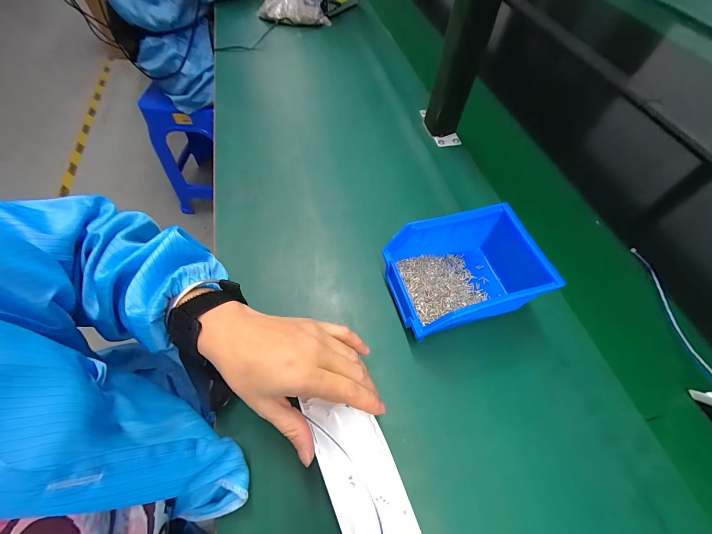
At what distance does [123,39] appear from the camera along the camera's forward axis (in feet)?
2.755

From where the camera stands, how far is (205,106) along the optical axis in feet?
3.017

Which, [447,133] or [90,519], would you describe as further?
[447,133]

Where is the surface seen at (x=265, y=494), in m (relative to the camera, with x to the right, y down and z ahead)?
(-0.077, 0.193, 0.256)

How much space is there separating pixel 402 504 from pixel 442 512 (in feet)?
0.144

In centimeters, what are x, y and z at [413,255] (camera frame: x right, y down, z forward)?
(6.7, -1.3, 35.0)

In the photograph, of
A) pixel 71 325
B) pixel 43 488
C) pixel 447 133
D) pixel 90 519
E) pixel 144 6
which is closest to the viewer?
pixel 43 488

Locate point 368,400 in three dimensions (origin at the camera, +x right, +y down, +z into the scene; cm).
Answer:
(1.0, 10.2, 23.0)

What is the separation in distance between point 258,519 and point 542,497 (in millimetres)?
235

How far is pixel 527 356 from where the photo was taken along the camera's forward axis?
1.034 ft

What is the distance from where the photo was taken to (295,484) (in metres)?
0.265

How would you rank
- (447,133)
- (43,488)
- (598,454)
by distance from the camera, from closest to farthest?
(43,488) < (598,454) < (447,133)

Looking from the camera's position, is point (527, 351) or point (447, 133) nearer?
point (527, 351)

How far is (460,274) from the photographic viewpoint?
14.05 inches

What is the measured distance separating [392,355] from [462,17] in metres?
0.435

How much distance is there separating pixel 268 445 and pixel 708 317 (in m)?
1.694

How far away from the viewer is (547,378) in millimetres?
305

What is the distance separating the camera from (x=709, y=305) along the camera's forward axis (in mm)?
1161

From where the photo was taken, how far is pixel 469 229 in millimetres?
339

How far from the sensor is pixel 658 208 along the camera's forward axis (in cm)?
95.9

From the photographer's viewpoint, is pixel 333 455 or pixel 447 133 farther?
pixel 447 133

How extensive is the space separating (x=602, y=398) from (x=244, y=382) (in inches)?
13.07

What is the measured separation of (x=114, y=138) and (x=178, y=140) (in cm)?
72.5
